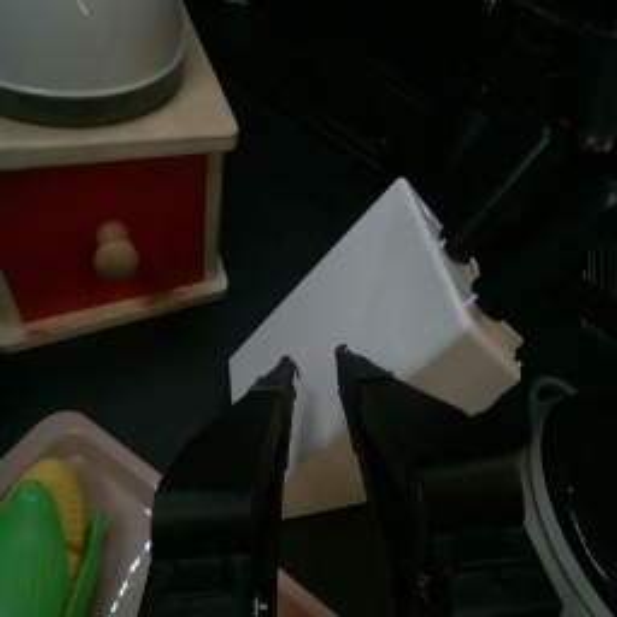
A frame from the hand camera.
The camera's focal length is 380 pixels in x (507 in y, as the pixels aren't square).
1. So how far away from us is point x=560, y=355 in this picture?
34.8 centimeters
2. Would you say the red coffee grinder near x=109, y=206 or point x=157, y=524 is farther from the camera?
the red coffee grinder near x=109, y=206
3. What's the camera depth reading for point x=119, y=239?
21.9 centimeters
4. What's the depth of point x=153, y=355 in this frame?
25.8 centimeters
